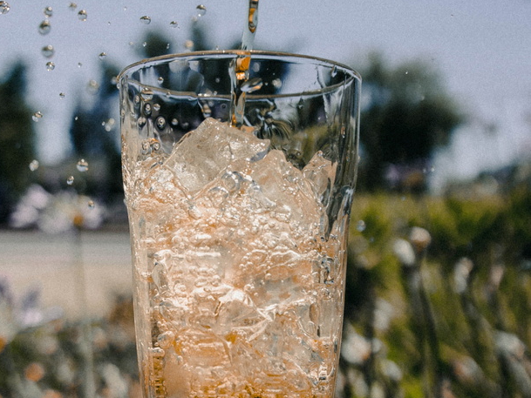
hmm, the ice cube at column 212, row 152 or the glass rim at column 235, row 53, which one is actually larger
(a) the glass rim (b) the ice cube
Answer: (a)
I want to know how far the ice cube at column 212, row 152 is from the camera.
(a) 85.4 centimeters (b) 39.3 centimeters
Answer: (b)
